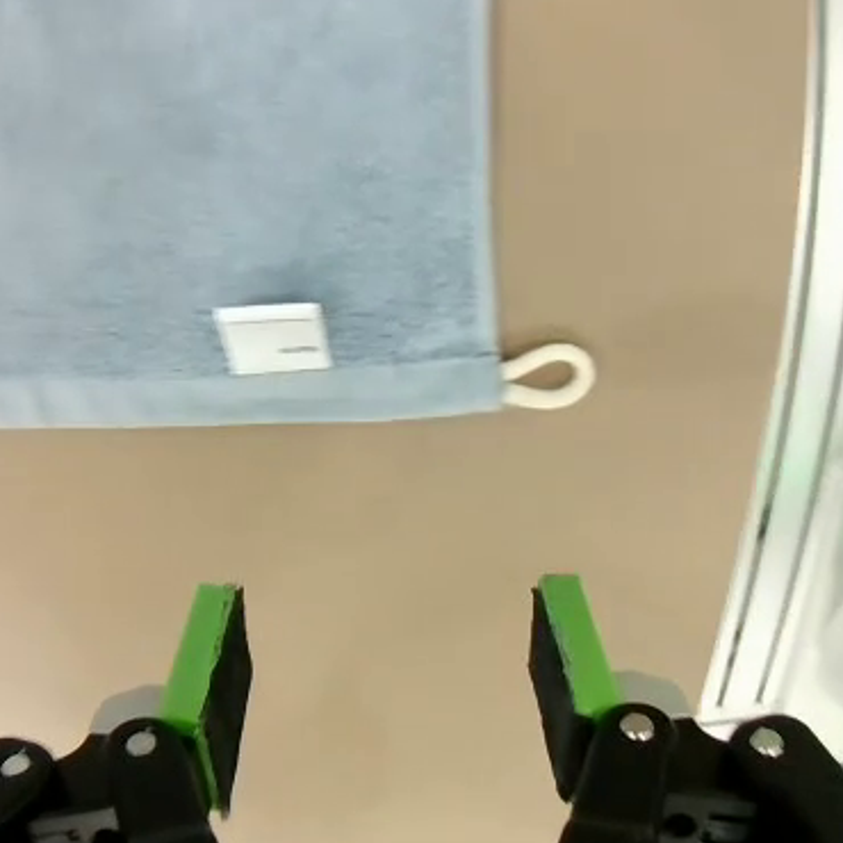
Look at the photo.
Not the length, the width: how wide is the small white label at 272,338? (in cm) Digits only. 2.2
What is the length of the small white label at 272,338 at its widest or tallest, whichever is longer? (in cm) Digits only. 3.5
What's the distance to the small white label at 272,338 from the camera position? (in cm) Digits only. 26.8
